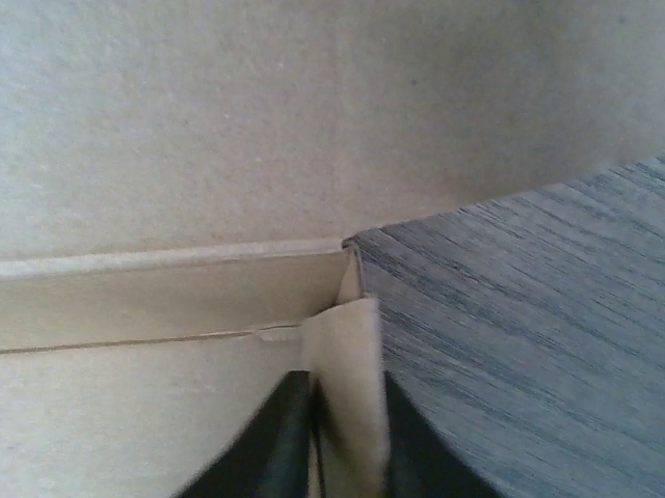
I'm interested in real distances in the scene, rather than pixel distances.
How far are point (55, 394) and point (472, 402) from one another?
4.61 inches

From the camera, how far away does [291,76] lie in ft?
0.406

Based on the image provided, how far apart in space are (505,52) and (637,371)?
10.7 cm

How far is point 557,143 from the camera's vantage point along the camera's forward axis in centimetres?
12.5

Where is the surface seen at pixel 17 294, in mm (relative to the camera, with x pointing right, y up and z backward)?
(-85, -12, -109)

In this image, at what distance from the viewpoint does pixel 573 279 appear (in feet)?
0.402

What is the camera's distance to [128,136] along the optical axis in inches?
4.68

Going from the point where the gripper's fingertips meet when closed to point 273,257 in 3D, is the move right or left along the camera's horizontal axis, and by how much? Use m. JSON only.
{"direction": "left", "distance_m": 0.018}

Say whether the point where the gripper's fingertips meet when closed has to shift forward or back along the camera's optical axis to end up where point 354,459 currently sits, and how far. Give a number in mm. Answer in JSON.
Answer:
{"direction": "back", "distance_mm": 25}

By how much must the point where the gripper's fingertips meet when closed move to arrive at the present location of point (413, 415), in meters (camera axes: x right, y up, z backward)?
(0.013, 0.006, 0.026)

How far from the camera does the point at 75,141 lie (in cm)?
11.8

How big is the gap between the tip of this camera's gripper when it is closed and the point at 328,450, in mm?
15

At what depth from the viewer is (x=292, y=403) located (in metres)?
0.074

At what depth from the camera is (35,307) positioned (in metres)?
0.109

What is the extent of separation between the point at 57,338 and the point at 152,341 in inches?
0.99

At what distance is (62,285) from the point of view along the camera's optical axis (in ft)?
0.360

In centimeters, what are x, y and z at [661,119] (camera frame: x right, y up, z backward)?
(10.6, 4.1, -12.9)

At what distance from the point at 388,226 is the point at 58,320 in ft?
0.314

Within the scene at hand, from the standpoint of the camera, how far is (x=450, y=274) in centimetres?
12.0

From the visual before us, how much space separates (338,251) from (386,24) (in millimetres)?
73

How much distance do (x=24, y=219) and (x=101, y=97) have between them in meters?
0.042

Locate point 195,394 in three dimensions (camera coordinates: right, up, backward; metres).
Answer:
(-0.038, -0.041, -0.114)
